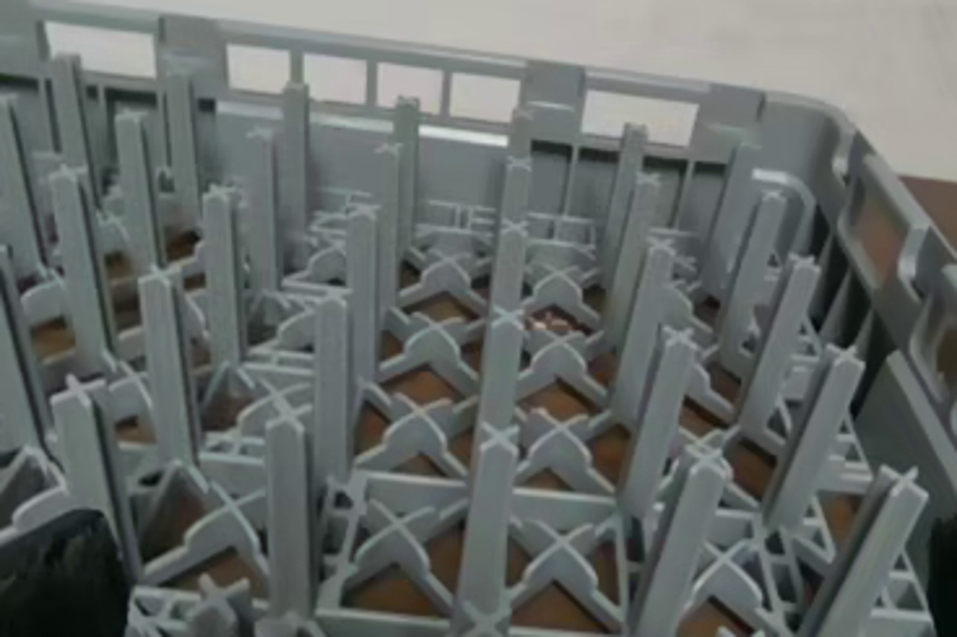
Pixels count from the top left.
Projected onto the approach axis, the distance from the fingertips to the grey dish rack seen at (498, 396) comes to 0.148 m.
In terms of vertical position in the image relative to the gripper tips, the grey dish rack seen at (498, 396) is further up.
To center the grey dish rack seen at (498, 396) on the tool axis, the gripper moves 0.006 m left and 0.083 m down.
